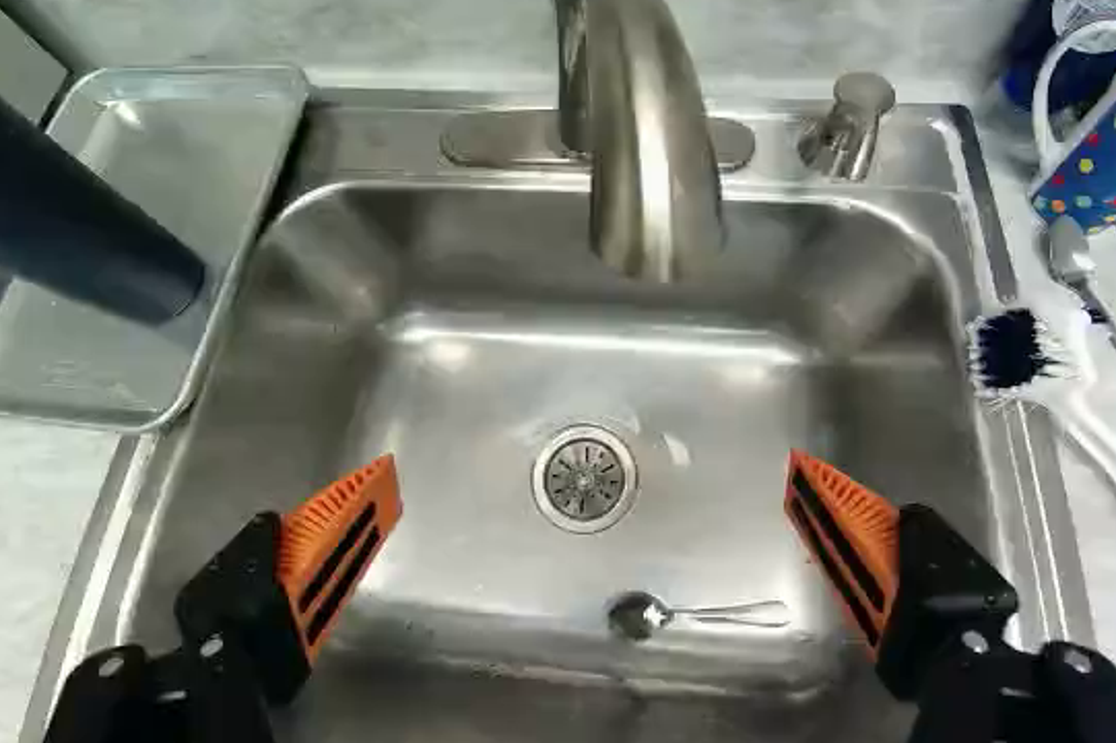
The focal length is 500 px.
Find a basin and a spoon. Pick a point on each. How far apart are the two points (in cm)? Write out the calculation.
Basin: pixel (591, 426), depth ≈ 56.0 cm
Spoon: pixel (636, 616), depth ≈ 48.3 cm
Difference across the image ≈ 17.9 cm
Depth difference = 56.0 − 48.3 = 7.7 cm
Distance = √(difference across the image² + depth difference²) = √(17.9² + 7.7²) = 19.5 cm
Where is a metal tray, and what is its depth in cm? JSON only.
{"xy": [190, 141], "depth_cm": 43.9}
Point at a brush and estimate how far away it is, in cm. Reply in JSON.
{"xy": [1020, 362], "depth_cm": 29.7}
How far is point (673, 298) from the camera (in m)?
0.530
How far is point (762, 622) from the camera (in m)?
0.469
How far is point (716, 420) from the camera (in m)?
0.548
